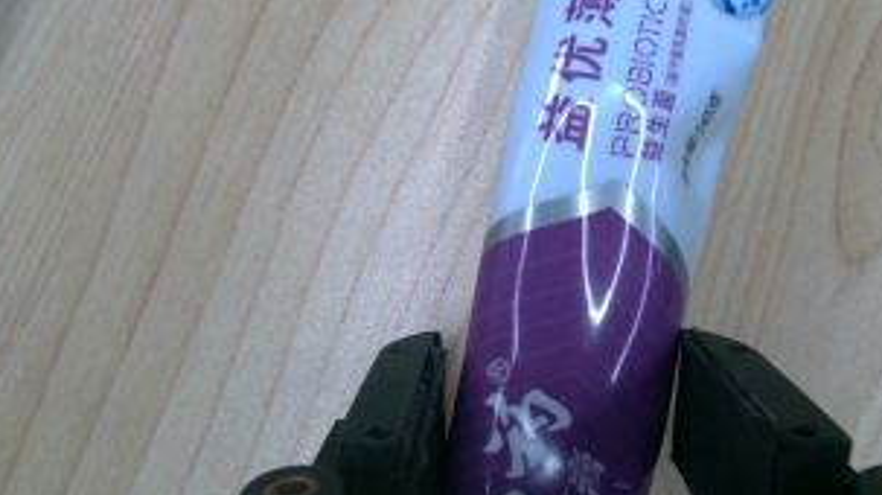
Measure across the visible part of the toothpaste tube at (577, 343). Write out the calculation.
Actual size ≈ 2.8 cm
Edges: (471, 317), (672, 366)
Size in the image = √((672 − 471)² + (366 − 317)²) = 207 px
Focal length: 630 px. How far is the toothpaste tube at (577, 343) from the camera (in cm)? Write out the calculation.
Depth = focal length × actual size / size in the image = 630 × 2.8 / 207 = 8.5 cm
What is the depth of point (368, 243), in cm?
11.4
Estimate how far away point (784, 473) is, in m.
0.066
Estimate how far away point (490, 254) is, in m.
0.086
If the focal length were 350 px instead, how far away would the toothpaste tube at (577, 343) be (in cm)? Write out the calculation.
Depth = focal length × actual size / size in the image = 350 × 2.8 / 207 = 4.7 cm
